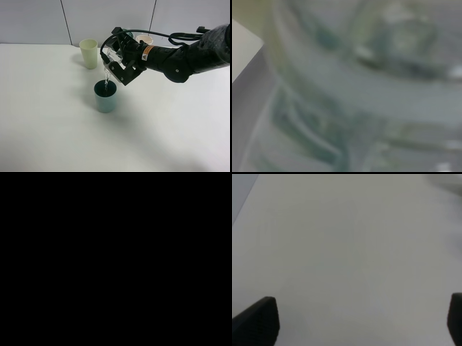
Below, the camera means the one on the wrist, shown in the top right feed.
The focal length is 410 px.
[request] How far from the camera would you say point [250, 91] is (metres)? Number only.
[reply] 0.415
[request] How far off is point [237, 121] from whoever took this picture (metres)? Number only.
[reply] 0.401
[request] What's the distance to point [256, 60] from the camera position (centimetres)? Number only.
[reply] 42.6
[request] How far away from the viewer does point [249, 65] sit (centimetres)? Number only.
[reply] 42.0
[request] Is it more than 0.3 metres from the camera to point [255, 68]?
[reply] Yes
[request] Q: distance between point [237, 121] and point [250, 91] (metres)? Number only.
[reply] 0.034
